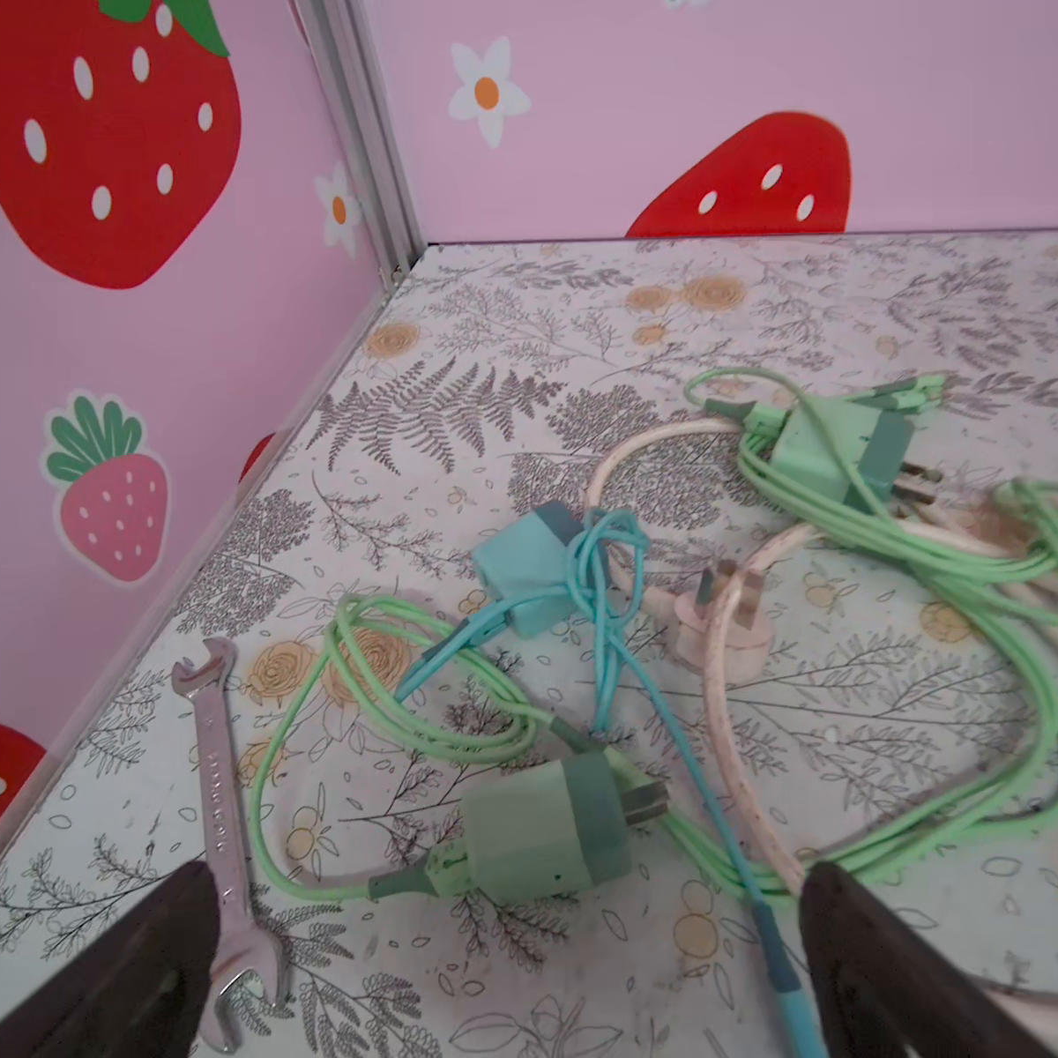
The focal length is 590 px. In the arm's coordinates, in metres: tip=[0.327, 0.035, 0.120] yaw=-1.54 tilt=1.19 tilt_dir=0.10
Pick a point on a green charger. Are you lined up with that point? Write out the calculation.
Green charger: at (538, 847)
Going straight down, the gripper lands at: (574, 994)
Gap right in the image ≈ -0.004 m
Gap up in the image ≈ 0.027 m
Image right, in the arm's axes = (cos(yaw), sin(yaw)) = (cos(-1.54), sin(-1.54)) = (0.031, -1.000)
Image up, in the arm's axes = (-sin(yaw), cos(yaw)) = (1.000, 0.031)
Move = gap right × image right + gap up × image up = -0.004 × (0.031, -1.000) + 0.027 × (1.000, 0.031) = (0.027, 0.005) m
Target = tip + move = (0.327, 0.035) + (0.027, 0.005) = (0.354, 0.040) m
Distance to move = √(0.027² + 0.005²) = 0.027 m
Lined up (within 0.02 m)? 0.027 ≥ 0.02, so no
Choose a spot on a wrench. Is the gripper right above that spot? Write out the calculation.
Wrench: at (227, 825)
Going straight down, the gripper lands at: (574, 994)
Gap right in the image ≈ -0.125 m
Gap up in the image ≈ 0.052 m
Image right, in the arm's axes = (cos(yaw), sin(yaw)) = (cos(-1.54), sin(-1.54)) = (0.031, -1.000)
Image up, in the arm's axes = (-sin(yaw), cos(yaw)) = (1.000, 0.031)
Move = gap right × image right + gap up × image up = -0.125 × (0.031, -1.000) + 0.052 × (1.000, 0.031) = (0.048, 0.127) m
Target = tip + move = (0.327, 0.035) + (0.048, 0.127) = (0.375, 0.162) m
Distance to move = √(0.048² + 0.127²) = 0.136 m
Lined up (within 0.02 m)? 0.136 ≥ 0.02, so no
